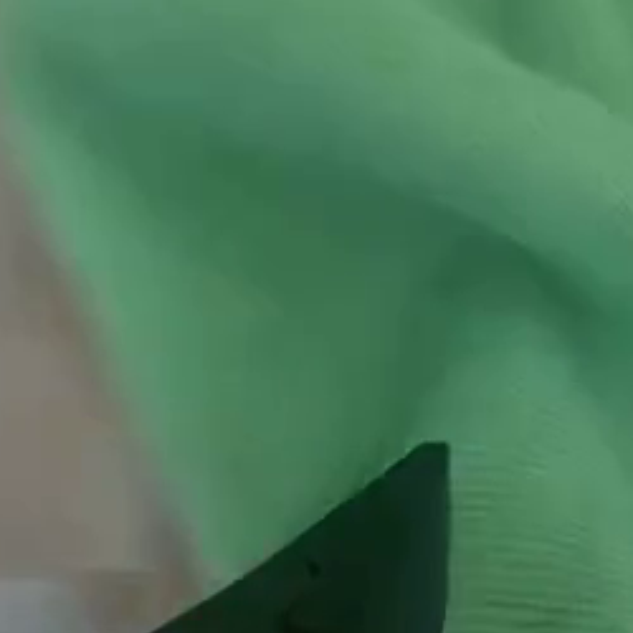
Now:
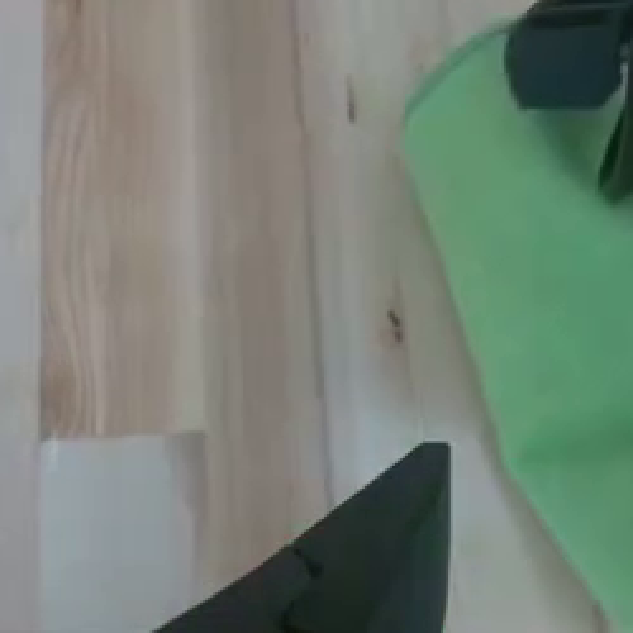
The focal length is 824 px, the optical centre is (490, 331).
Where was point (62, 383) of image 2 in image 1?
out of view
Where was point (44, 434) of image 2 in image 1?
out of view
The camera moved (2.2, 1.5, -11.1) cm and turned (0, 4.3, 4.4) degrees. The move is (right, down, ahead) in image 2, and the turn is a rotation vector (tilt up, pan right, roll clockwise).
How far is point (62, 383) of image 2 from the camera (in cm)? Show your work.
In image 1: out of view, so can't triangulate
Depth by eye ≈ 22.9 cm
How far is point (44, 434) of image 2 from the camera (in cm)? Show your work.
In image 1: out of view, so can't triangulate
Depth by eye ≈ 22.5 cm
